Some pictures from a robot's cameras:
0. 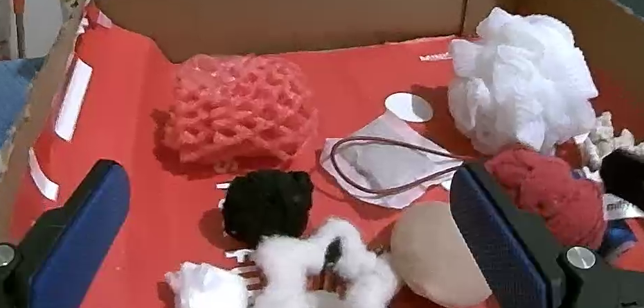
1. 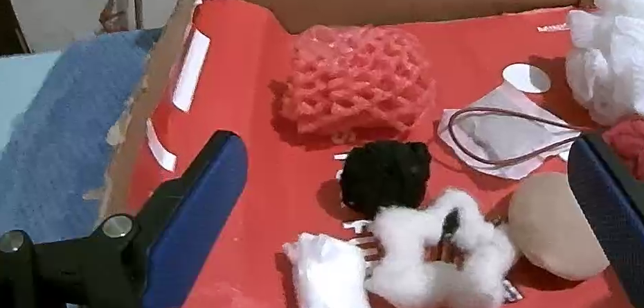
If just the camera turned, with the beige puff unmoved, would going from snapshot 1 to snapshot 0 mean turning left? no
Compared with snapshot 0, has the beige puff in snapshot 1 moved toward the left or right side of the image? right
